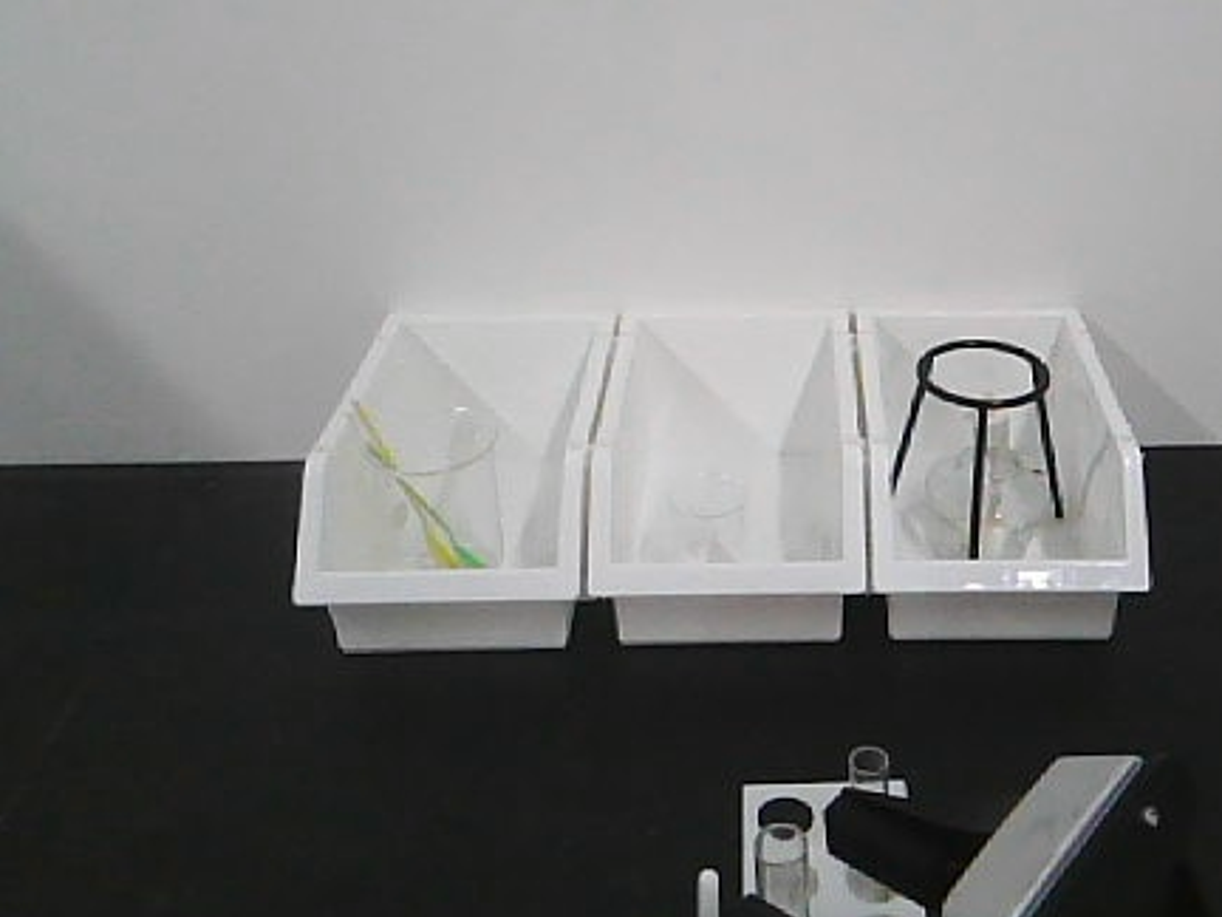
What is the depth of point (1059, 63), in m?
0.886
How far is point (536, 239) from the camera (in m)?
0.927
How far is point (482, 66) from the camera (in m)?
0.878
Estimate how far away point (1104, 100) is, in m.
0.898
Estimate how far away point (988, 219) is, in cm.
93.0
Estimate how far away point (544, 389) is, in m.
0.958
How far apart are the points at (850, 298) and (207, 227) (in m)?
0.432
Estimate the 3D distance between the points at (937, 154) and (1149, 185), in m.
0.143
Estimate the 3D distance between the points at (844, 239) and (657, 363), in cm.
15.5
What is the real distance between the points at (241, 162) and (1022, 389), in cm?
54.2
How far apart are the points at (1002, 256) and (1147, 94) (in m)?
0.141
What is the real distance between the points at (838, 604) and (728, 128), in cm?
31.5
